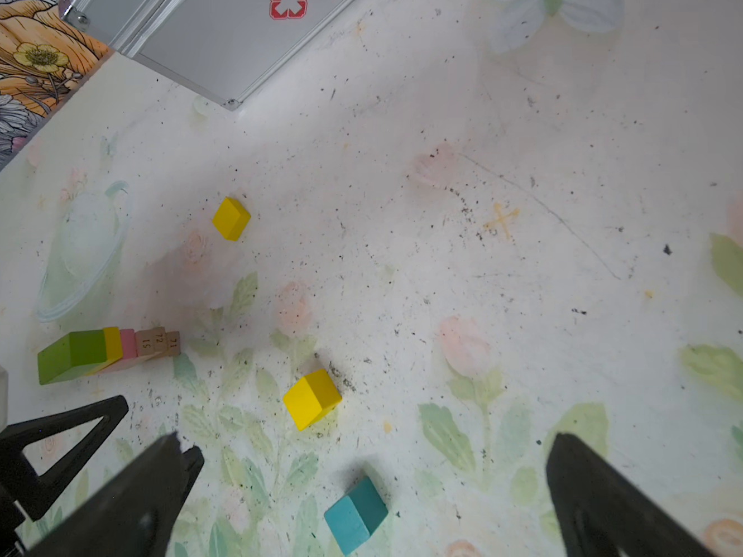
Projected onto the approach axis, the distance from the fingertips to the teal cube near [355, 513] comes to 97 millimetres.
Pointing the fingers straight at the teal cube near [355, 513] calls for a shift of 6 millimetres to the left and 197 millimetres down.
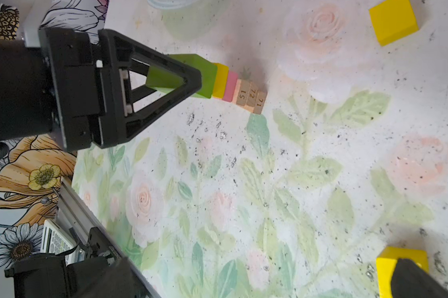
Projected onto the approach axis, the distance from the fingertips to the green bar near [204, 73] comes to 171 millimetres.
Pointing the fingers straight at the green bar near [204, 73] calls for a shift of 49 millimetres to the left and 16 millimetres up.
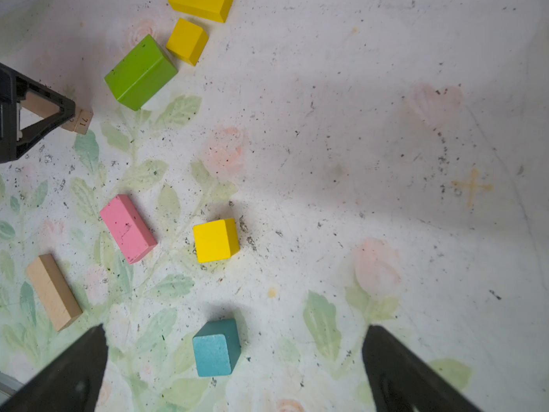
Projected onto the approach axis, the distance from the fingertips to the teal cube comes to 74 millimetres.
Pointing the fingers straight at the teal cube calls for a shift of 14 millimetres to the left and 113 millimetres down.
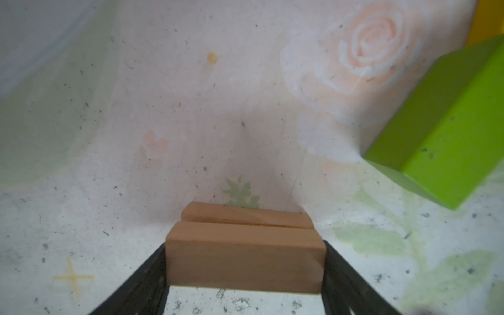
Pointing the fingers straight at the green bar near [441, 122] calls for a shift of 78 millimetres to the right and 66 millimetres up.
